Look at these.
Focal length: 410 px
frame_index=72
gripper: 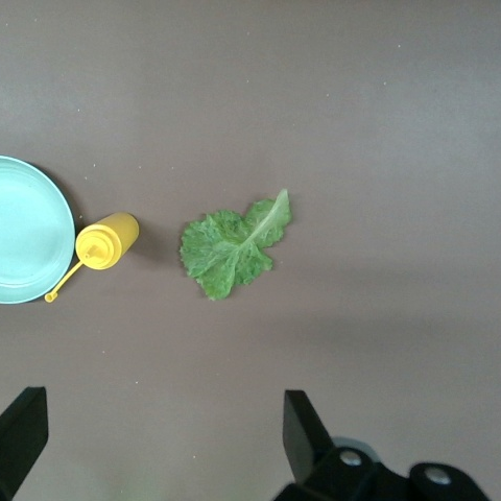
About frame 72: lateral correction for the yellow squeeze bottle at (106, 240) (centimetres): left: 7.6
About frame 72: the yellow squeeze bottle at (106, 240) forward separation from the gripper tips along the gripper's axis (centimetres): 24.8
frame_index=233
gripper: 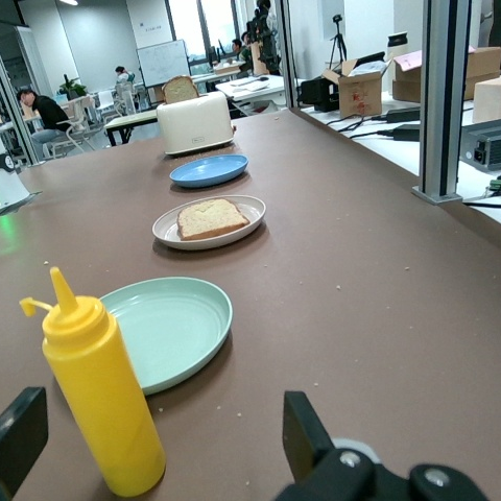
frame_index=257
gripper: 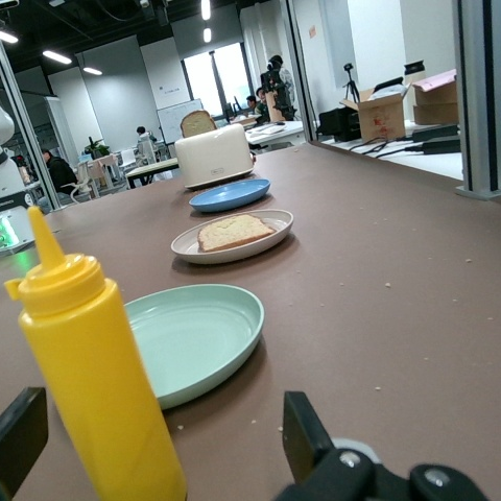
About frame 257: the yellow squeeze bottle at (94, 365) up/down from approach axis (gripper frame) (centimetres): up: 0.7
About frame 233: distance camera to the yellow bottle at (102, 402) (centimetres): 24.8
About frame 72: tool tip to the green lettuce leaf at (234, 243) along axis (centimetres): 37.5
